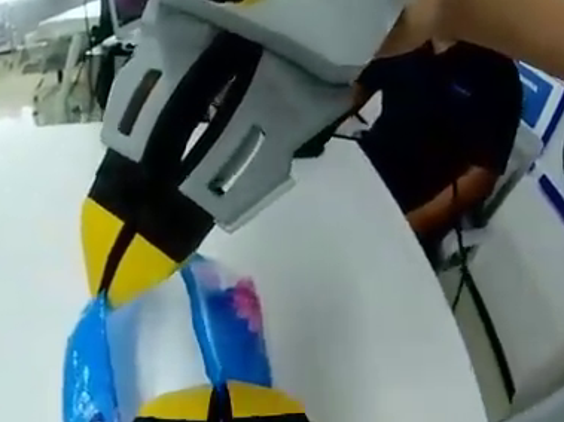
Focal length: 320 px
If I drew a straight line from the point at (465, 384) to the point at (75, 94), how long would it be?
a: 29.9 in
b: 53.1 in
c: 94.2 in
d: 16.9 in
Answer: c
Depth of the point at (249, 213) from the viewer?
a: 9.2 in
b: 6.2 in
c: 13.7 in
d: 4.2 in
Answer: d
What's the camera's distance to the point at (125, 49)?
a: 32.5 in
b: 133.9 in
c: 16.0 in
d: 66.0 in
Answer: c
What's the length of the vector from the point at (9, 241) to the point at (207, 144)?
a: 10.7 in
b: 41.9 in
c: 16.8 in
d: 26.5 in
Answer: a
The point at (207, 144) or the point at (75, 94): which one is nearer the camera?
a: the point at (75, 94)
b: the point at (207, 144)
Answer: b
Checking: how far is the point at (325, 333) from my camera right now?
a: 9.9 in
b: 2.5 in
c: 5.0 in
d: 19.8 in
Answer: a
Is it more than 4 in from the camera to the point at (9, 241)?
a: No
b: Yes
Answer: b
